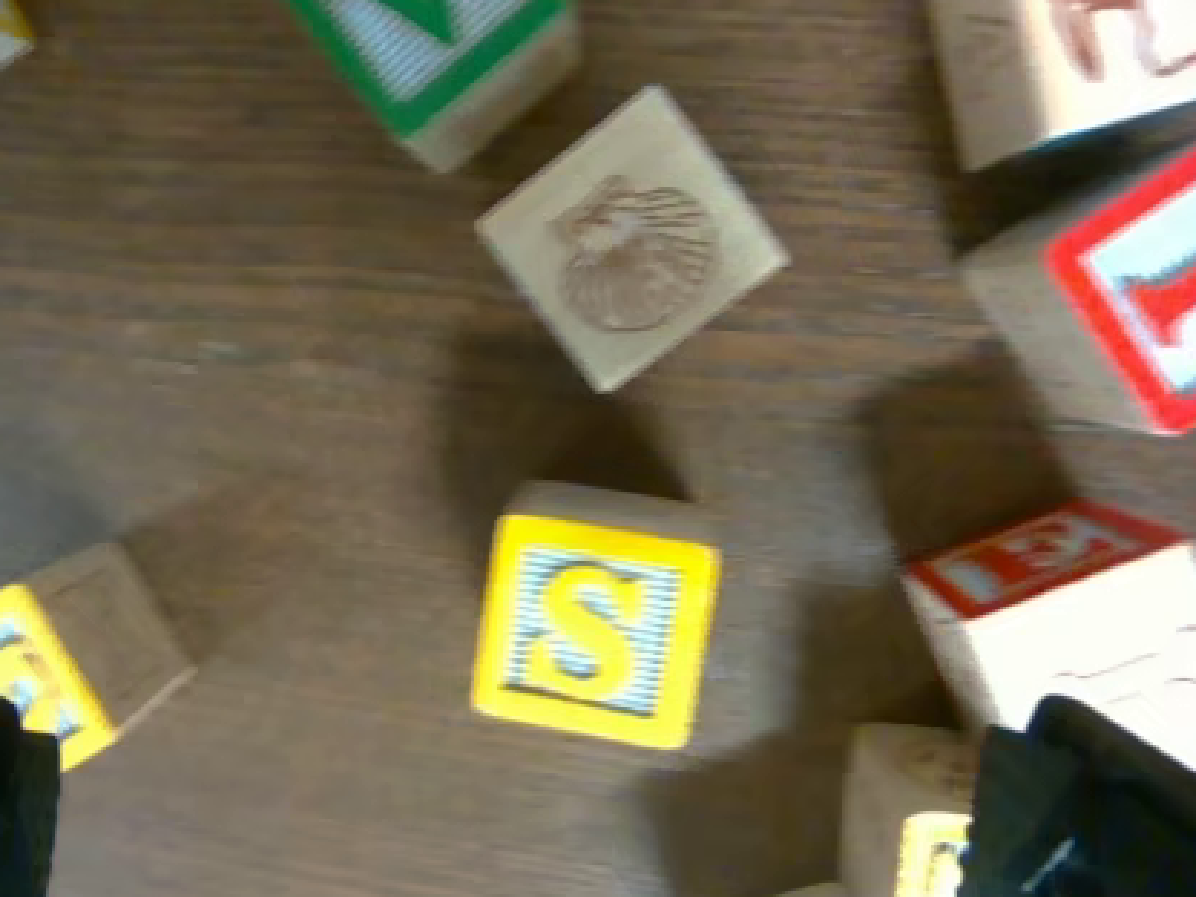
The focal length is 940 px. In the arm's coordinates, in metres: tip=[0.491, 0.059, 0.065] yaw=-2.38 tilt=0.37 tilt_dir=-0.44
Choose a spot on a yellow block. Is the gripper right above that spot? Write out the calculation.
Yellow block: pixel (599, 590)
Going straight down, the gripper lands at: (506, 629)
Error right in the image ≈ 0.013 m
Error up in the image ≈ 0.007 m
Image right, in the arm's axes = (cos(yaw), sin(yaw)) = (cos(-2.38), sin(-2.38)) = (-0.724, -0.690)
Image up, in the arm's axes = (-sin(yaw), cos(yaw)) = (0.690, -0.724)
Move = error right × image right + error up × image up = 0.013 × (-0.724, -0.690) + 0.007 × (0.690, -0.724) = (-0.005, -0.014) m
New position = tip + move = (0.491, 0.059) + (-0.005, -0.014) = (0.486, 0.045) m
Length of the move = √((-0.005)² + (-0.014)²) = 0.015 m
Lined up (within 0.02 m)? 0.015 < 0.02, so yes
